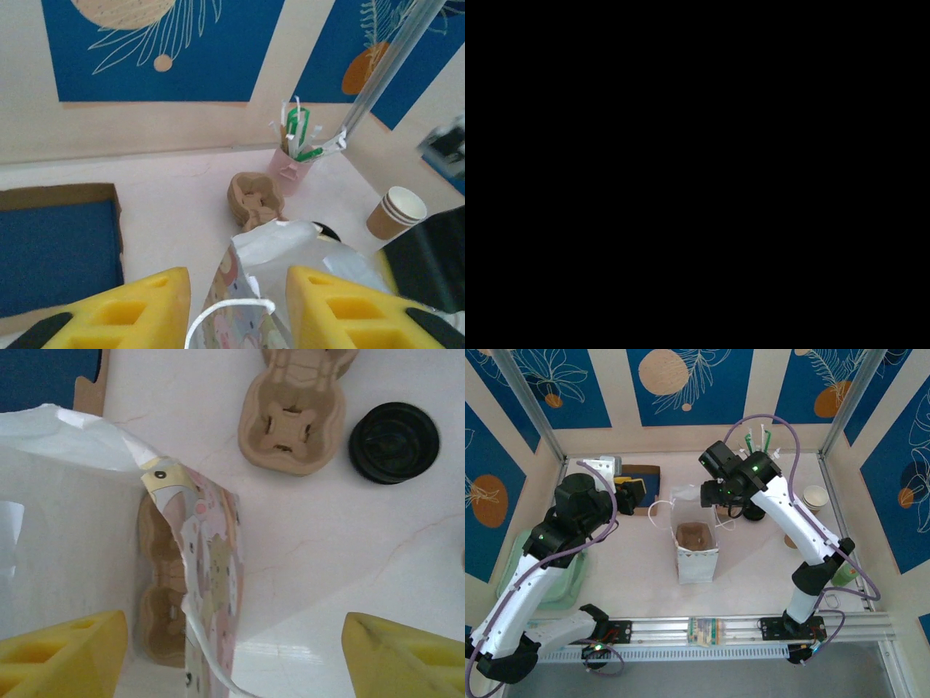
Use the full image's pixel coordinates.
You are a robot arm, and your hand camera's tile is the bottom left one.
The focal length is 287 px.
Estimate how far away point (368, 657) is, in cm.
7.9
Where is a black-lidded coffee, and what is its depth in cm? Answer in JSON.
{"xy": [394, 441], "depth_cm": 33.2}
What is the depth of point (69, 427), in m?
0.131
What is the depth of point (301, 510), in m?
0.369
